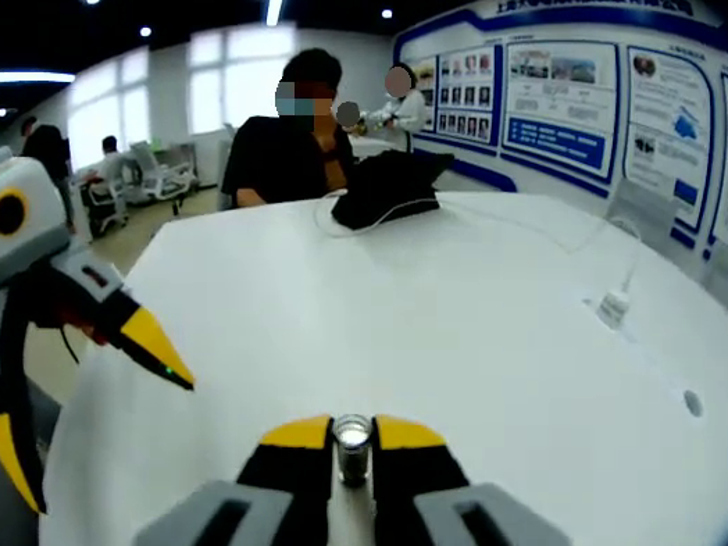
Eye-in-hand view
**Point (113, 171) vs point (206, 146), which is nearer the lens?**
point (113, 171)

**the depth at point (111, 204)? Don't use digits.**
two hundred seventy-nine centimetres

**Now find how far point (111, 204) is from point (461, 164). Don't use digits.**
four hundred fifty centimetres

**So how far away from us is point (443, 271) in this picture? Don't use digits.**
thirty-five centimetres

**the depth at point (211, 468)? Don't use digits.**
thirteen centimetres

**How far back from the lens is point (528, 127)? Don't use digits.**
one hundred ninety-six centimetres

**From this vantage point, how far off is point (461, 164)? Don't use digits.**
two hundred ninety-five centimetres

